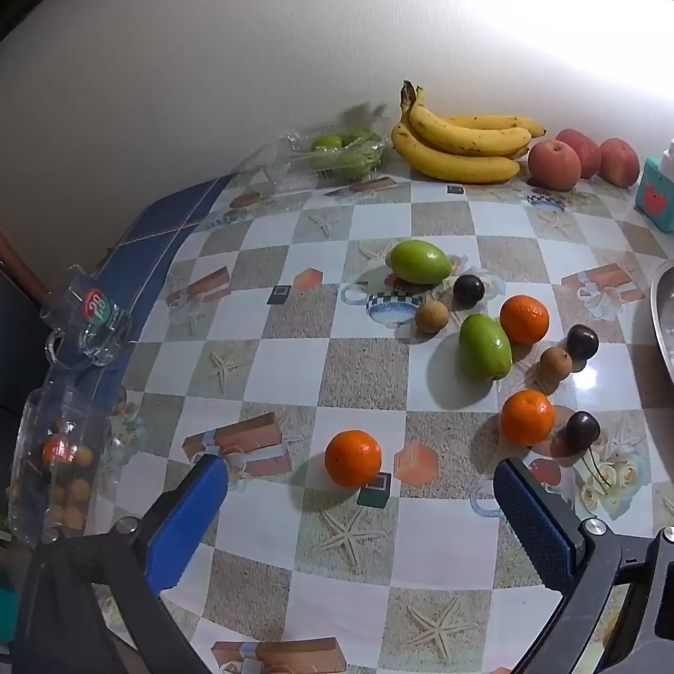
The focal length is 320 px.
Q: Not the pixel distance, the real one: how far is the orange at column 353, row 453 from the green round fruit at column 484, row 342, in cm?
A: 11.1 cm
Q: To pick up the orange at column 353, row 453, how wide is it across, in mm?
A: Approximately 35 mm.
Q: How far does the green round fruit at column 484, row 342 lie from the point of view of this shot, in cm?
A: Roughly 20.2 cm from the viewpoint.
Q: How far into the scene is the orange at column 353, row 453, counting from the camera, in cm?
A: Depth: 18.6 cm.
